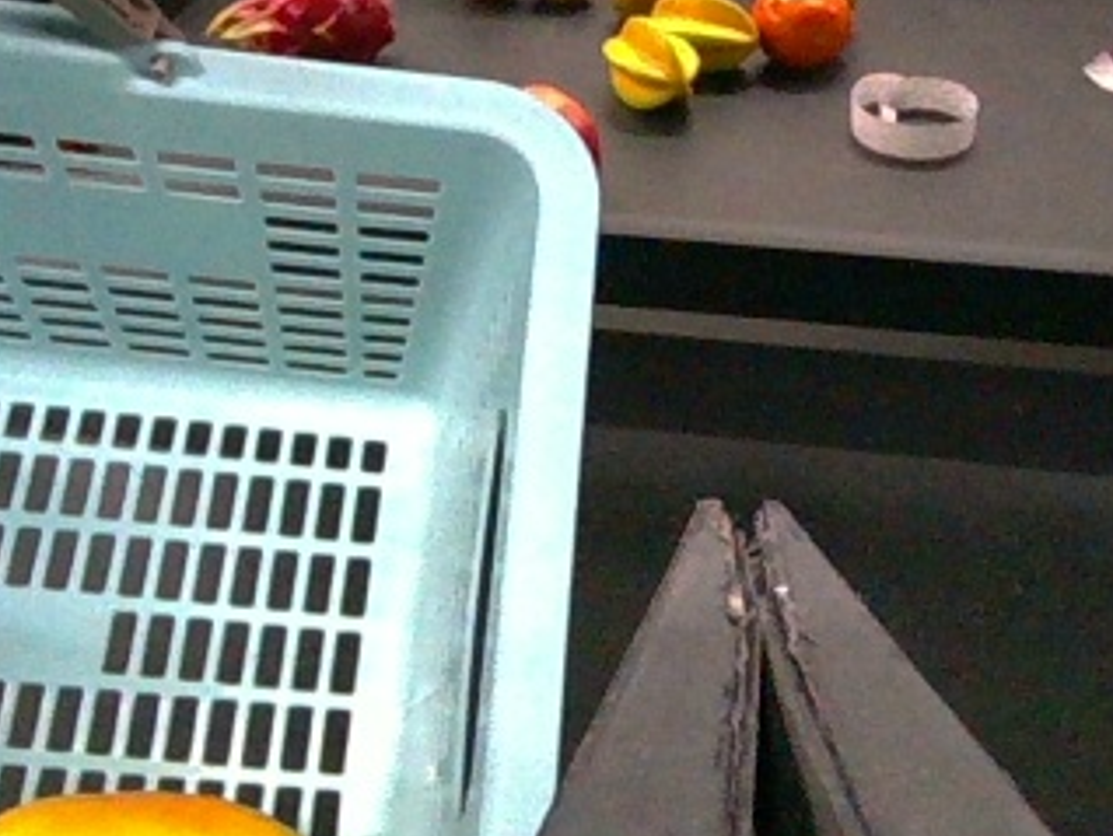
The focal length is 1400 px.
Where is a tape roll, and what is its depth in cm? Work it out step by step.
Location: (911, 110)
Endpoints: (848, 120), (978, 120)
Apparent size = 978 - 848 = 130 px
True size ≈ 10.0 cm
Distance = focal length * true size / apparent size = 1400 * 10.0 / 130 = 107.7 cm
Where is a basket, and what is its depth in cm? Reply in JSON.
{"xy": [99, 379], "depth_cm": 54.9}
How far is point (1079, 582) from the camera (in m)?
0.69
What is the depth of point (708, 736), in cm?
7.4
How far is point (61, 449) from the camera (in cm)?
53.7
